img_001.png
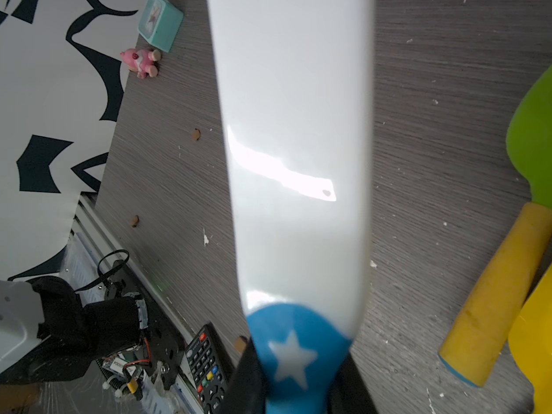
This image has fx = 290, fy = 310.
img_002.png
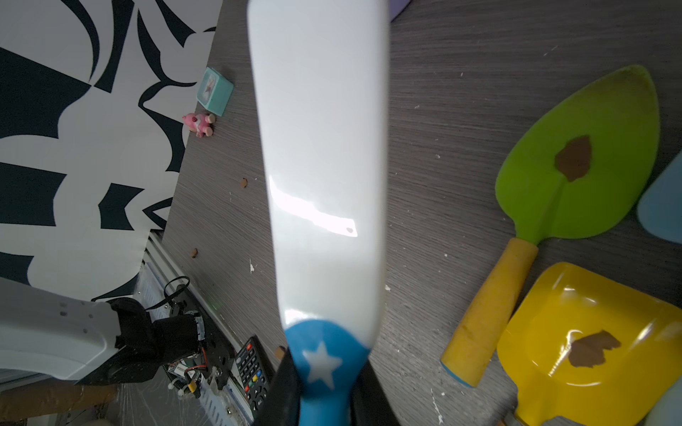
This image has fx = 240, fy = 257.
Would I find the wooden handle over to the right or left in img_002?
Right
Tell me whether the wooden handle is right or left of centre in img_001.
Right
